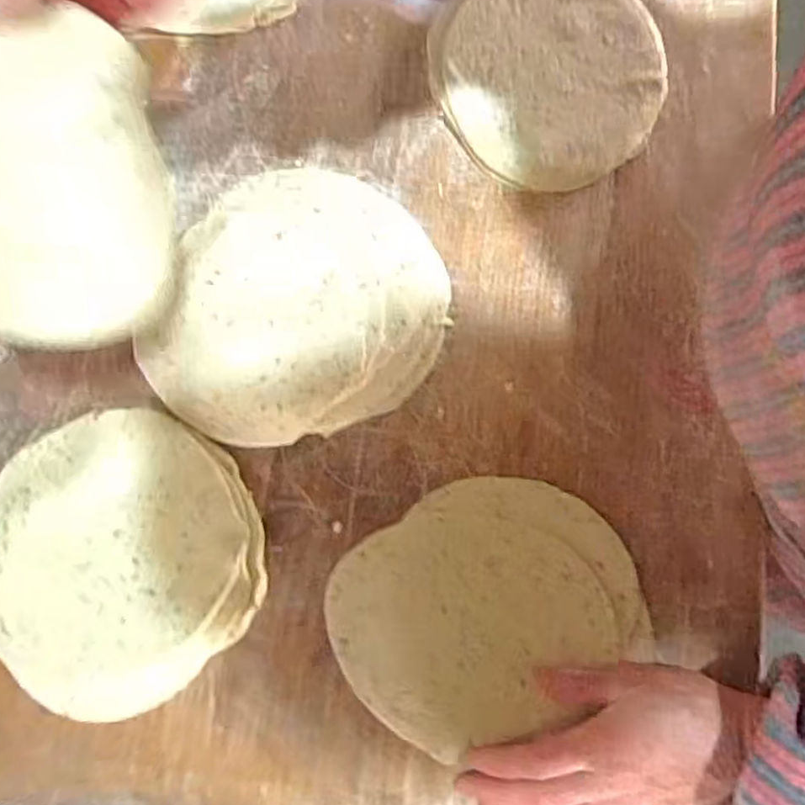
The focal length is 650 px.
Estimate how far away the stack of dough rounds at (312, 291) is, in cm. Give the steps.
Endpoints: (134, 340), (444, 340)
Physical size ≈ 19.7 cm
Size in the image = 444 − 134 = 310 px
Depth = focal length × physical size / size in the image = 650 × 19.7 / 310 = 41.3 cm
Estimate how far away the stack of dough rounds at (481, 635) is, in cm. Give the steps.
Endpoints: (361, 704), (614, 529)
Physical size ≈ 18.4 cm
Size in the image = √((614 − 361)² + (704 − 529)²) = 308 px
Depth = focal length × physical size / size in the image = 650 × 18.4 / 308 = 38.8 cm
